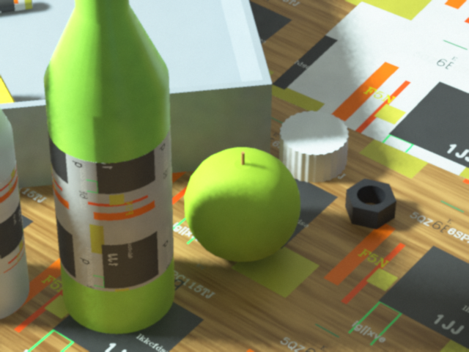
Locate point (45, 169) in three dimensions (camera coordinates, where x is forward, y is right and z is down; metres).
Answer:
(1.175, -0.137, -0.005)

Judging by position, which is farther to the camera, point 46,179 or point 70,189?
point 46,179

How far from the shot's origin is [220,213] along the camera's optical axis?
42.47 inches

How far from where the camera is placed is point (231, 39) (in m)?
1.313

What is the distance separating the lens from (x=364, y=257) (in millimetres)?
1130

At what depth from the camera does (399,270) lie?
3.676 feet

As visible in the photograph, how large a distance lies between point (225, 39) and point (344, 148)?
181 millimetres

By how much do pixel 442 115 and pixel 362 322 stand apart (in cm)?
23.2

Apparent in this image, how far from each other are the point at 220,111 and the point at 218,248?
0.119 m

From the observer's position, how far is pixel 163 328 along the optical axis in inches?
42.45

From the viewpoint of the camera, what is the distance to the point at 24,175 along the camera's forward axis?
1176 mm

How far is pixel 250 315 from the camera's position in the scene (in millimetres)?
1087

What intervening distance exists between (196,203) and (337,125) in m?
0.158

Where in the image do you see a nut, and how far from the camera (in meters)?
[373,196], 1.168 meters

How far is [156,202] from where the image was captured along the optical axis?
1.015 m

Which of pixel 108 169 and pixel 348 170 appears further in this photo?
pixel 348 170

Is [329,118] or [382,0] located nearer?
[329,118]

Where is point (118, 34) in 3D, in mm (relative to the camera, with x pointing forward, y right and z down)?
(938, -67, -82)
